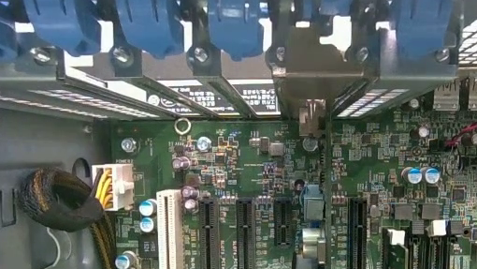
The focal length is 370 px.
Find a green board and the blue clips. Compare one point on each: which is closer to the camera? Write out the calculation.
Green board: pixel (459, 191), depth ≈ 20.5 cm
Blue clips: pixel (234, 19), depth ≈ 8.0 cm
Comparison: 8.0 < 20.5
Answer: blue clips
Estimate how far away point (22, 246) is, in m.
0.147
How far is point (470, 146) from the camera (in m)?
0.200
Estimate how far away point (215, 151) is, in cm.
20.3
